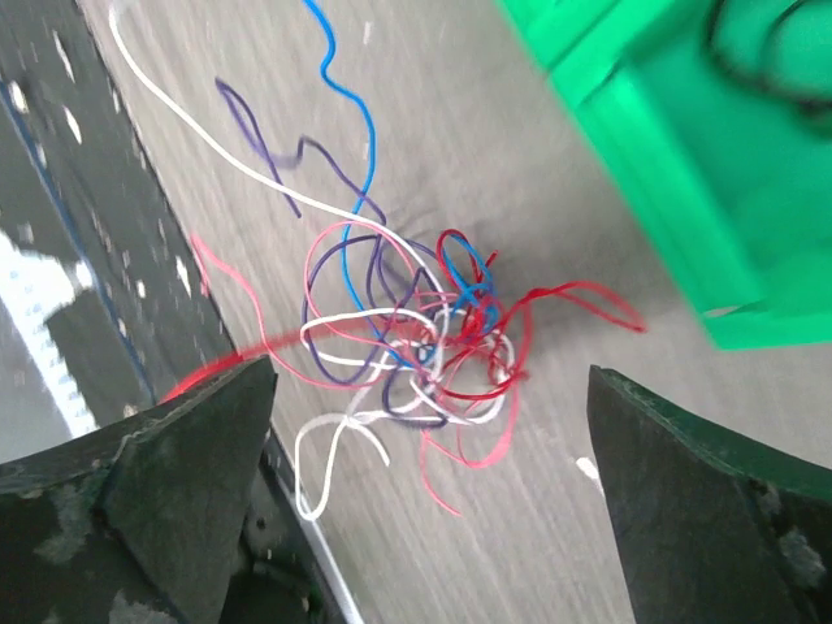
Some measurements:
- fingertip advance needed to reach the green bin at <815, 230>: 8.2 cm
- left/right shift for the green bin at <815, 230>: 15.1 cm to the right
